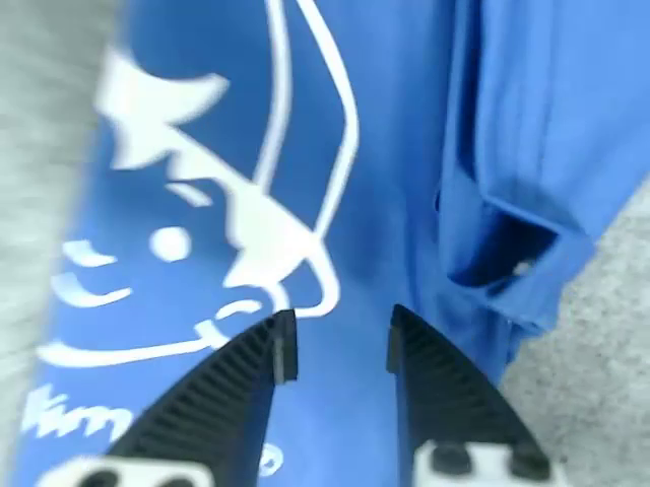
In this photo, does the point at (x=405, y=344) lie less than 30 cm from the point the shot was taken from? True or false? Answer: true
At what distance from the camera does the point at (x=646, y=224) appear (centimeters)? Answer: 14.3 cm
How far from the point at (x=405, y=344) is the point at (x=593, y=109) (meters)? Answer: 0.082 m
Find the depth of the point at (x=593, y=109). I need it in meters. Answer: 0.125 m
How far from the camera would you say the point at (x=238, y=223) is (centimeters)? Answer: 14.4 cm
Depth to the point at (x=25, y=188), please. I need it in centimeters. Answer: 14.2 cm
